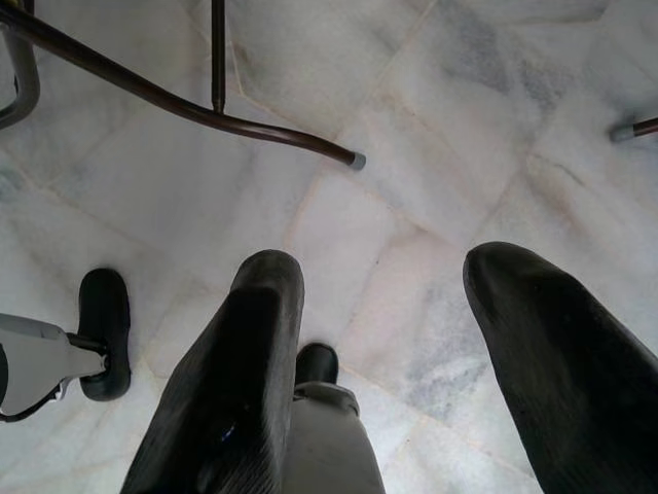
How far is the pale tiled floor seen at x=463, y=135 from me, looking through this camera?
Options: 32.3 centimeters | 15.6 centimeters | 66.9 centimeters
66.9 centimeters
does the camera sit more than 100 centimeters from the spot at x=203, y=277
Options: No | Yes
No
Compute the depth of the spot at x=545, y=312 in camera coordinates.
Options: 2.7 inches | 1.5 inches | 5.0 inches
2.7 inches
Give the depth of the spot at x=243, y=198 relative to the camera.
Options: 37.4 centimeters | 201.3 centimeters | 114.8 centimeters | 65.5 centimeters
65.5 centimeters
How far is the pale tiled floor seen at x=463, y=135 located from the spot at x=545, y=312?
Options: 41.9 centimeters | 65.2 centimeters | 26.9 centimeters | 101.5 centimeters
65.2 centimeters
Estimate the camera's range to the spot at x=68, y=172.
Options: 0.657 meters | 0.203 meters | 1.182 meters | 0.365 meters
0.657 meters
